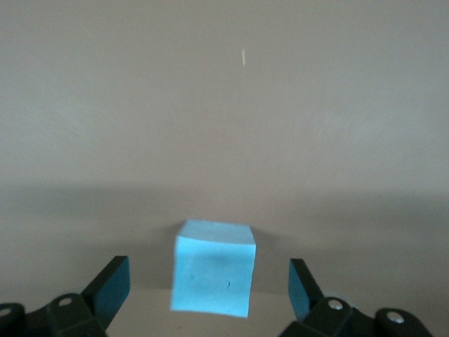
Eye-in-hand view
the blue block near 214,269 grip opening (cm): 5.3
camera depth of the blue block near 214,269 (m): 0.181
